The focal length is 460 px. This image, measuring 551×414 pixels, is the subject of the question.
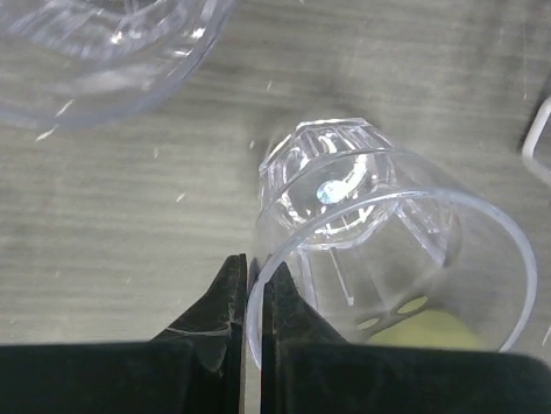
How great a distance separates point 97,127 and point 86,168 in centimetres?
2.1

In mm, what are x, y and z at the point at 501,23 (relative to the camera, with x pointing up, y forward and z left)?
(76, 193, -94)

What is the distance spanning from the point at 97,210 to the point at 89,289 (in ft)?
0.162

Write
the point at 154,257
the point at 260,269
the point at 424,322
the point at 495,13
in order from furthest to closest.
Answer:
the point at 424,322, the point at 154,257, the point at 495,13, the point at 260,269

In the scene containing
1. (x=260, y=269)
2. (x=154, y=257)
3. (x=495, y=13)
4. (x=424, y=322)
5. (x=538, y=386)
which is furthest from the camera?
(x=424, y=322)

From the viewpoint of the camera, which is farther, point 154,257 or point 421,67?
point 154,257

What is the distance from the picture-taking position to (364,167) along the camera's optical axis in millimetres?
209

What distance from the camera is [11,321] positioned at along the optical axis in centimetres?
23.9

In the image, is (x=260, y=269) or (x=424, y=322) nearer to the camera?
(x=260, y=269)

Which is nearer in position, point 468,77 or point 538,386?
point 538,386

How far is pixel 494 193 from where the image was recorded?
23.5cm

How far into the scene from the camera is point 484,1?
7.37 inches

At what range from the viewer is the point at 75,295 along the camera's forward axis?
0.236 m

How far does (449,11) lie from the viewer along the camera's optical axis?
0.187m

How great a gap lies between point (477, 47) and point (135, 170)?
0.158 meters

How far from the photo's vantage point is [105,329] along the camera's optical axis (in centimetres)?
25.0

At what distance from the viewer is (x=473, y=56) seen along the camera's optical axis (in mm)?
198

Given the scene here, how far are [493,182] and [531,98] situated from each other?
43 mm

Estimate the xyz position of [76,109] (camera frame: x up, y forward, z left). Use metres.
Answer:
(0.041, 0.188, 0.084)

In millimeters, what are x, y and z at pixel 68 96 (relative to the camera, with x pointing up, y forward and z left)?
(46, 185, 86)

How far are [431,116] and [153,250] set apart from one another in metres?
0.148

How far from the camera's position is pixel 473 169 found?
22.7 cm

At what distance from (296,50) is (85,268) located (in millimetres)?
148
